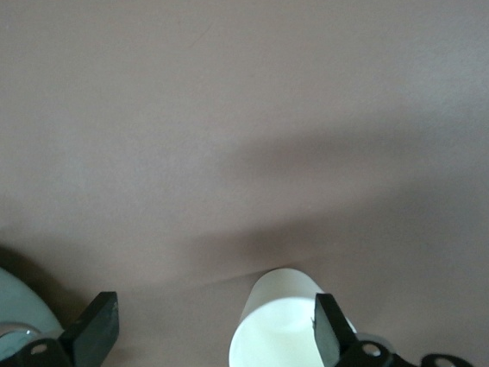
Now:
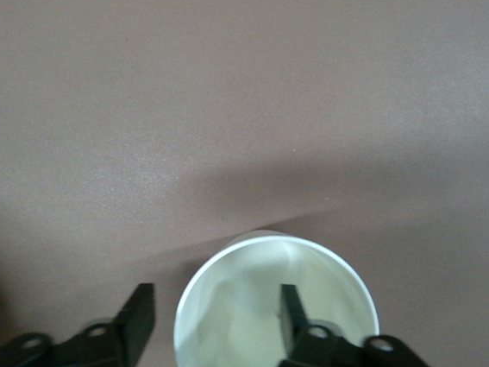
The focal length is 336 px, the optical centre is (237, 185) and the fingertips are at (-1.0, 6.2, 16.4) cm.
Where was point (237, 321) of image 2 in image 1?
[272, 336]
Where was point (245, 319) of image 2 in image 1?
[279, 332]
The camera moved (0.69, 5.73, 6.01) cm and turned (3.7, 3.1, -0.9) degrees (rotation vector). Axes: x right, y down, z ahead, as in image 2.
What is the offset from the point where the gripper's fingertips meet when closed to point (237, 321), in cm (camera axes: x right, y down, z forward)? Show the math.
Match in image 1: (272, 336)
Lens distortion: small
Corrected for the turn = (272, 336) rotated by (-3.7, -3.1, 0.9) degrees = (252, 363)
Shift in y = 363 − 321 = 42 px
Pixels from centre = 363 − 185 = 178 px
Depth = (focal length × move down − pixels from centre × move ahead) ÷ shift = (336 × 5.73 − 178 × 6.01) ÷ 42 = (1925.28 − 1069.78) ÷ 42 = 855.5 ÷ 42 = 20.4 cm
Right of the camera = (x − centre x) × depth ÷ focal length = (237 − 237) × 20.4 ÷ 336 = 0.0 cm
Down from the camera = (y − centre y) × depth ÷ focal length = (321 − 185) × 20.4 ÷ 336 = 8.3 cm
Offset = (right, down, depth) − fingertips = (0.0, 8.3, 20.4) − (-1.0, 6.2, 16.4) = (1.0, 2.1, 4.0) cm
Between the fingers? no
